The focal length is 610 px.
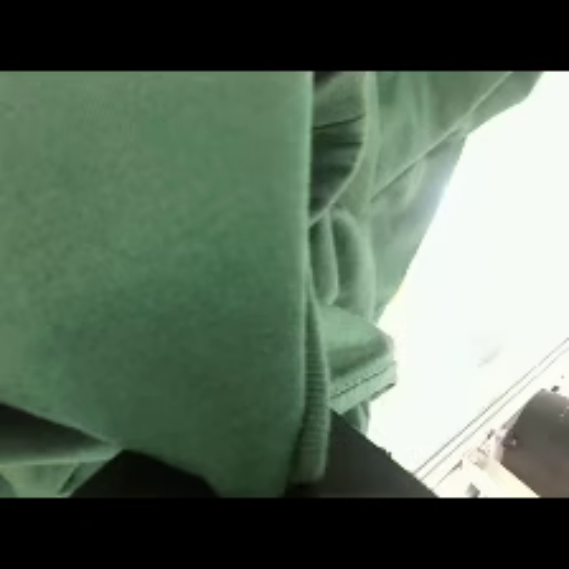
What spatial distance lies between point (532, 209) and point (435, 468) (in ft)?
0.72

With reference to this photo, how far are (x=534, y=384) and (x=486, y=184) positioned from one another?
243 millimetres

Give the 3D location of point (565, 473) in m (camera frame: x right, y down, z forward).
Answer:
(0.250, 0.150, 0.509)

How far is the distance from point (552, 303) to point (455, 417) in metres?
0.16

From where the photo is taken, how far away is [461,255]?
0.43 meters

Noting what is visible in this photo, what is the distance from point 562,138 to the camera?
1.542ft

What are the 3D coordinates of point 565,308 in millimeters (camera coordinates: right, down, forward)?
(292, 14, 595)

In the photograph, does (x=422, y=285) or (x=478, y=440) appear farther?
(x=478, y=440)

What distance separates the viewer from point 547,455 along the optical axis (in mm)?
523

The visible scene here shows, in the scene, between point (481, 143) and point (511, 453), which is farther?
point (511, 453)

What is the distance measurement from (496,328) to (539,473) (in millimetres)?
138

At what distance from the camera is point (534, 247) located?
19.92 inches

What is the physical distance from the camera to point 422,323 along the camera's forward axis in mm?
415

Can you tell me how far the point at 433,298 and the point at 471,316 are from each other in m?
0.06

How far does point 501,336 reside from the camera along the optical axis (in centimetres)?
51.0

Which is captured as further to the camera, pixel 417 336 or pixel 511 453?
pixel 511 453

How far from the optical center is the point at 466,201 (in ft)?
1.33

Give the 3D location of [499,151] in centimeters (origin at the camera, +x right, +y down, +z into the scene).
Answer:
(16.0, -9.8, 41.6)

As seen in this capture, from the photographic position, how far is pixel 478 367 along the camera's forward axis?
49.6cm

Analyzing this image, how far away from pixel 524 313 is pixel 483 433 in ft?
0.36

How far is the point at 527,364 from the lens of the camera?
1.861 feet
